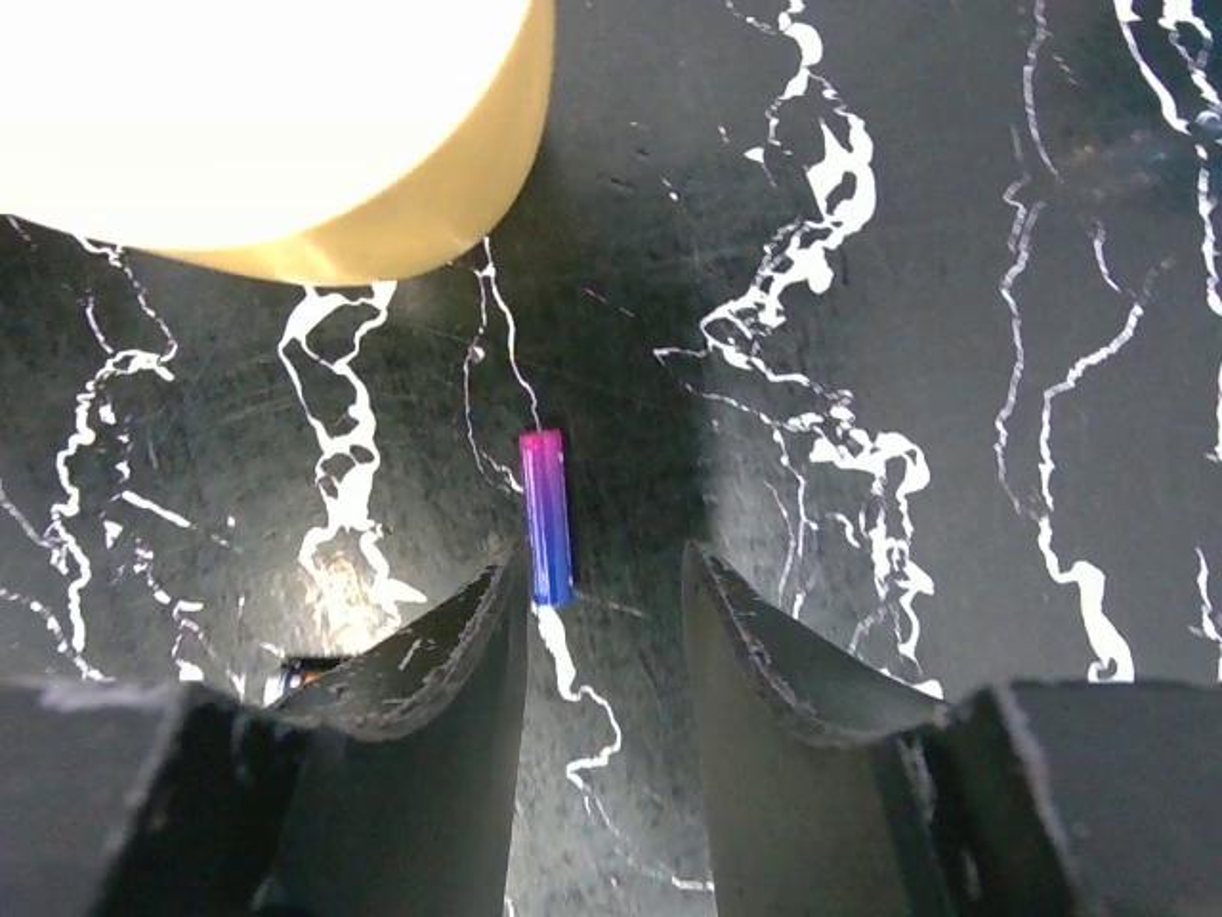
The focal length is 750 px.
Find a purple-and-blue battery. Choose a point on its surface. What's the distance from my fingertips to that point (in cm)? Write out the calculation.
Where the fingertips would meet: at (609, 564), depth ~ 14.9 cm
Purple-and-blue battery: at (541, 447), depth ~ 18.0 cm
Forward = object depth - fingertip depth = 18.0 - 14.9 = 3.1 cm
Right of the fingertips ~ -1.7 cm
Down from the fingertips ~ -2.4 cm
Total distance = sqrt(forward**2 + right**2 + down**2) = sqrt(3.1**2 + (-1.7)**2 + (-2.4)**2) = 4.3 cm
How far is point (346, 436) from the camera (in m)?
0.185
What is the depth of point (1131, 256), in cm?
18.9
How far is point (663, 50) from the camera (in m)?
0.177
